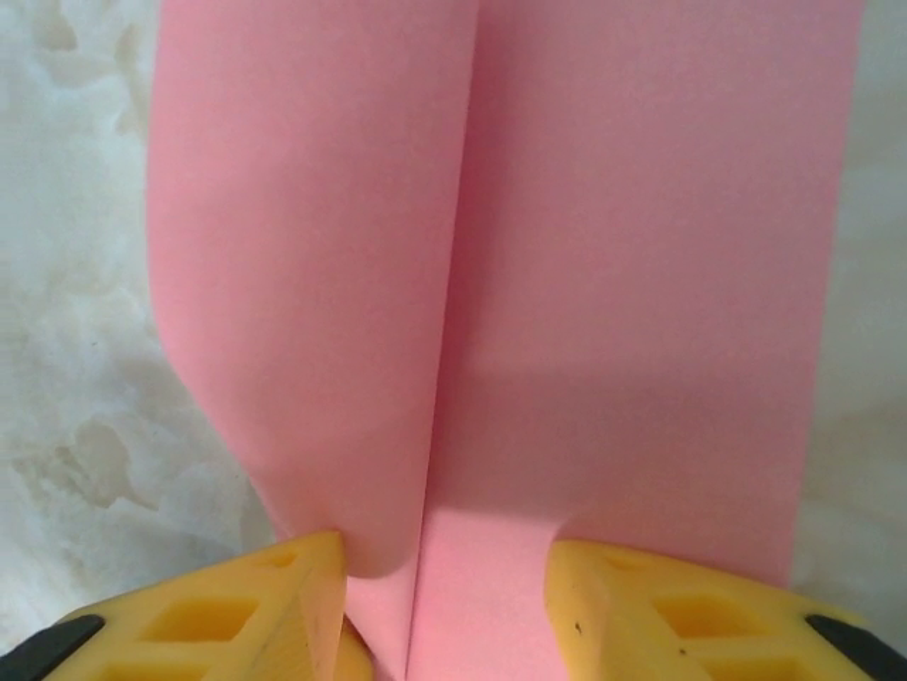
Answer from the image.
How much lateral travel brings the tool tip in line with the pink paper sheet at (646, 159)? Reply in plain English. To be in line with the pink paper sheet at (646, 159), the fingertips should slide 2.2cm right.
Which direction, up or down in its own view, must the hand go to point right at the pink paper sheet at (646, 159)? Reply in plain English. For the fingers to point right at the pink paper sheet at (646, 159), the wrist-cam view says move up.
